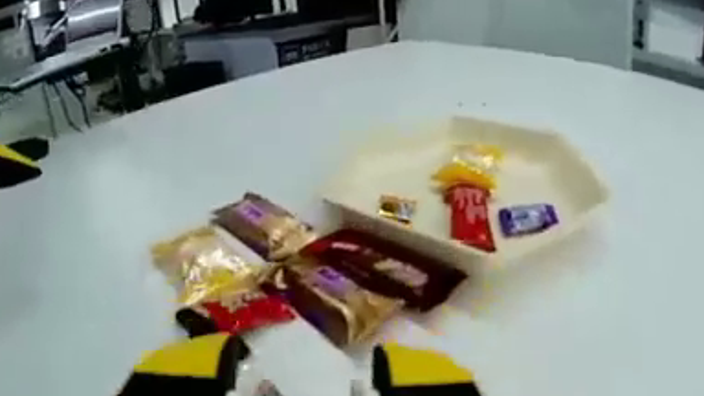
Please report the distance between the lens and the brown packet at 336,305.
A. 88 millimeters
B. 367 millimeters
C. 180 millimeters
C
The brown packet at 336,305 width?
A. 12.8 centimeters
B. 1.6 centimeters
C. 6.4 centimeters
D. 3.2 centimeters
D
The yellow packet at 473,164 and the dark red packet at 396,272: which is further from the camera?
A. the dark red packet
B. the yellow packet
B
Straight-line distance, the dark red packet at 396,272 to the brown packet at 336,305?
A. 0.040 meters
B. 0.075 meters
A
